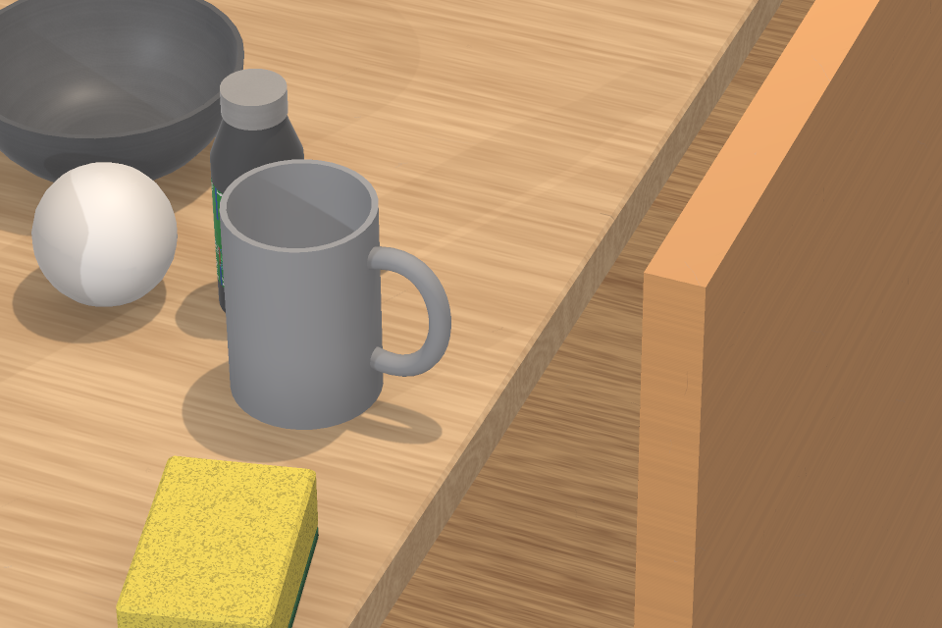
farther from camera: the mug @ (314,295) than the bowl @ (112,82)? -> No.
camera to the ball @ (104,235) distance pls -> Around 1.63 meters.
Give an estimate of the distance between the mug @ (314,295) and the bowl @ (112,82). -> Around 0.29 meters.
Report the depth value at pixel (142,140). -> Around 1.69 meters.
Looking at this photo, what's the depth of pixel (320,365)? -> Around 1.58 meters.
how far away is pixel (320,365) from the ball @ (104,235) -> Around 0.12 meters.
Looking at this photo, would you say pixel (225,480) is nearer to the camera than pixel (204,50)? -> Yes.
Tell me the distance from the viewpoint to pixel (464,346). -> Around 1.65 meters.
